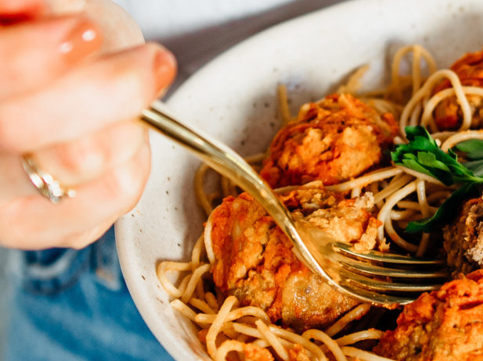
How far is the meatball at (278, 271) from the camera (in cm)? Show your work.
Edges: (204, 243), (379, 243)
Actual span ≈ 7.7 cm
Apparent span = 379 − 204 = 175 px
Focal length ≈ 1380 px
Depth = focal length × actual span ÷ apparent span = 1380 × 7.7 ÷ 175 = 60.7 cm
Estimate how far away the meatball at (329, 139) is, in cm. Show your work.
Edges: (259, 171), (397, 114)
Actual span ≈ 7.0 cm
Apparent span = √((397 − 259)² + (171 − 114)²) = 149 px
Depth = focal length × actual span ÷ apparent span = 1380 × 7.0 ÷ 149 = 64.8 cm
